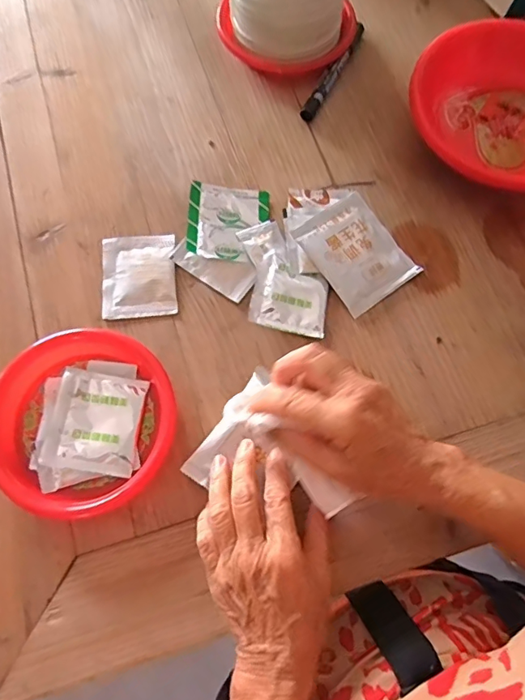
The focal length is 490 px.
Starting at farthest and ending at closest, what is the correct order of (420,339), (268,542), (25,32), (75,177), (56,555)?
(25,32)
(75,177)
(420,339)
(56,555)
(268,542)

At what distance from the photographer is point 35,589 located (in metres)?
0.361

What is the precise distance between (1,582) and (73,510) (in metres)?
0.069

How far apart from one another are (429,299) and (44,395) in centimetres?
33.7

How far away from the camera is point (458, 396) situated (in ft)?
1.335

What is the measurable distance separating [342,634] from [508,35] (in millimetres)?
550

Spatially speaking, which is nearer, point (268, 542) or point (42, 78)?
point (268, 542)

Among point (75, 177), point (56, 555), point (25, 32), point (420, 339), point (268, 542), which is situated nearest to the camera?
point (268, 542)

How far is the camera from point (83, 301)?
0.435 meters

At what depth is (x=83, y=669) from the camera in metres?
0.347

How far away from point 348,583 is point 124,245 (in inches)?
13.27

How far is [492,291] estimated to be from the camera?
441 mm

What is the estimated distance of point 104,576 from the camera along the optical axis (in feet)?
1.200

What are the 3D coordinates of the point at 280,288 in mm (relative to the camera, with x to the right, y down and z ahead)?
(16, -54, 432)

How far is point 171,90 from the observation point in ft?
1.684

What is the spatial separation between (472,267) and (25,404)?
0.400 meters

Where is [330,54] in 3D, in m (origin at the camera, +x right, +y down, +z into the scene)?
(0.073, -0.315, 0.528)

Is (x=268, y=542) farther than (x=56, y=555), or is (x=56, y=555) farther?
(x=56, y=555)

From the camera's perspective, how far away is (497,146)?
47.6 centimetres

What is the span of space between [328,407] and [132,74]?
16.74 inches

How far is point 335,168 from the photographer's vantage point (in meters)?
0.485

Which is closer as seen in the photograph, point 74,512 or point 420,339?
point 74,512

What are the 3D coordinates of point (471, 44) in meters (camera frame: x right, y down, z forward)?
(0.197, -0.289, 0.468)
